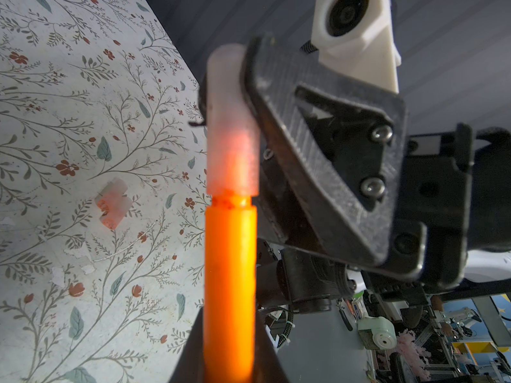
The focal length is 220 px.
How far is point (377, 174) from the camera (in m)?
0.080
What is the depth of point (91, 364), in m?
0.184
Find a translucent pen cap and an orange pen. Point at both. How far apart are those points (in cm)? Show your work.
Translucent pen cap: at (229, 134), depth: about 5.7 cm
Orange pen: at (229, 284), depth: about 5.6 cm
Difference in the image plane: about 3.7 cm
Depth difference = 5.7 - 5.6 = 0.1 cm
Distance = sqrt(difference in the image plane^2 + depth difference^2) = sqrt(3.7^2 + 0.1^2) = 3.7 cm
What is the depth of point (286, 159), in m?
0.062
